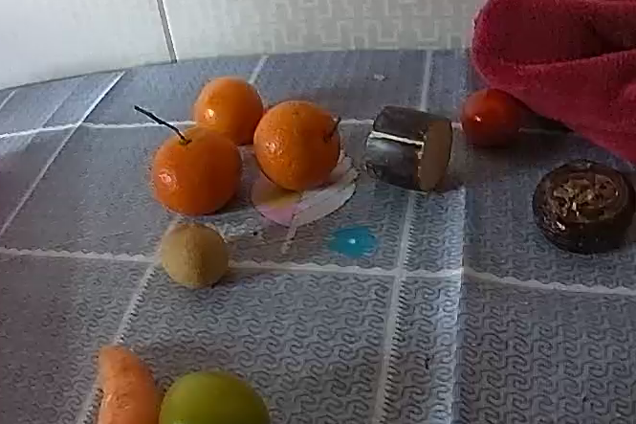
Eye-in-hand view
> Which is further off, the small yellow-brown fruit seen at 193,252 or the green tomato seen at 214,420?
The small yellow-brown fruit.
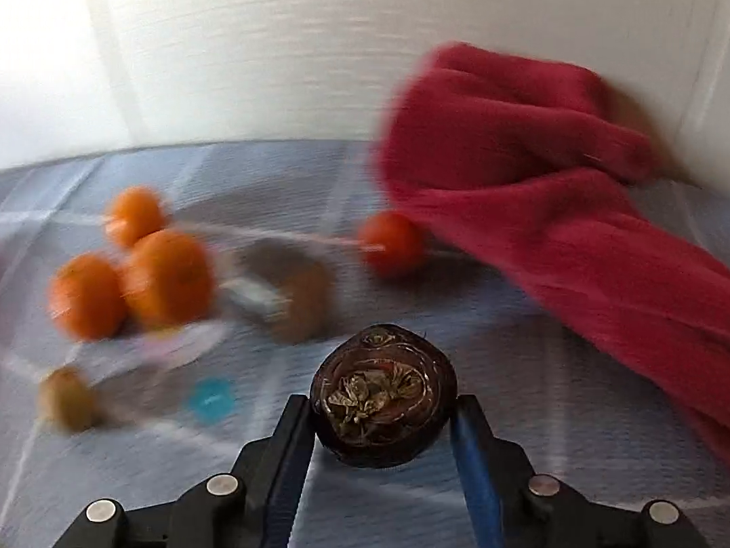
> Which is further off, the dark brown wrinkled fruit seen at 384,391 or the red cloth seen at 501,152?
The red cloth.
